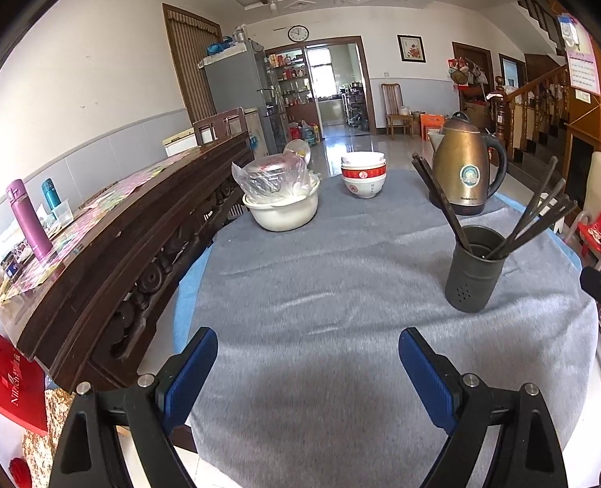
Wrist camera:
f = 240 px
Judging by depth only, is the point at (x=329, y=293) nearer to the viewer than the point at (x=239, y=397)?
nope
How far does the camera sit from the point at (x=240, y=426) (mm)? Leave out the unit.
213
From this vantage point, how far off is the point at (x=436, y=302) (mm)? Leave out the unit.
310
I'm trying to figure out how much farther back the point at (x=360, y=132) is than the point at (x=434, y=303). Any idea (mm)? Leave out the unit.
4063
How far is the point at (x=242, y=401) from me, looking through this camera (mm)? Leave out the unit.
243
